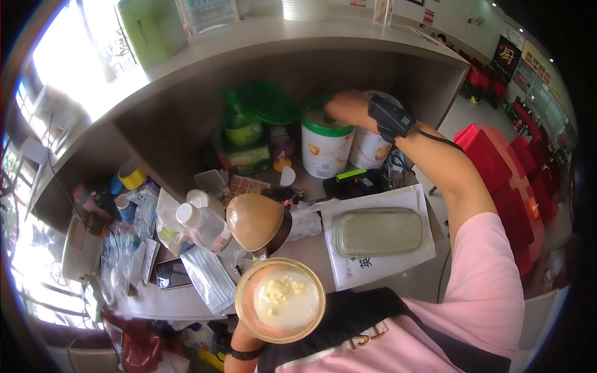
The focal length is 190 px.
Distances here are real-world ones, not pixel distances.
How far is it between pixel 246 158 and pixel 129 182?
341 millimetres

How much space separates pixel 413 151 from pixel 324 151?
205 mm

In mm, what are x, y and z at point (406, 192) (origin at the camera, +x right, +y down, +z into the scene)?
(288, 4, 420)

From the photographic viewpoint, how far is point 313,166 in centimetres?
47.3

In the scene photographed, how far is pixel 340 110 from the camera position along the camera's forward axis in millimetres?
328

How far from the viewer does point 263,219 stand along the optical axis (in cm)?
23.3

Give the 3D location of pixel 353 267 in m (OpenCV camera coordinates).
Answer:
(0.137, 0.171, 0.387)

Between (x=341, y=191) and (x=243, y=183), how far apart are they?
0.851 ft

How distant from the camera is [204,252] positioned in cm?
41.5

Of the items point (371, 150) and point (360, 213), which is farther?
point (371, 150)

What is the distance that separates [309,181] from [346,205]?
128mm

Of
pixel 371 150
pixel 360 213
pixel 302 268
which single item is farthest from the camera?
pixel 371 150

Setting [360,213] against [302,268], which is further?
[360,213]

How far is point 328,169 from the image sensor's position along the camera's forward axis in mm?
463

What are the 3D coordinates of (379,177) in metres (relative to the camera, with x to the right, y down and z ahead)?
(0.233, -0.038, 0.475)

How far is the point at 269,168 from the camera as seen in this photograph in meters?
0.515

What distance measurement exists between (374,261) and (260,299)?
0.321 metres

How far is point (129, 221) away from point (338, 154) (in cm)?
61.4

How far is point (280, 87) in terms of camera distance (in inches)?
16.51

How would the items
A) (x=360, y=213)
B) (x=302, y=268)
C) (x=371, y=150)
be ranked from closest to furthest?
(x=302, y=268)
(x=360, y=213)
(x=371, y=150)

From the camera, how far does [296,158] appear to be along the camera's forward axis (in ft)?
1.686

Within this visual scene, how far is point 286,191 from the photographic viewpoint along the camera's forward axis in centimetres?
48.6
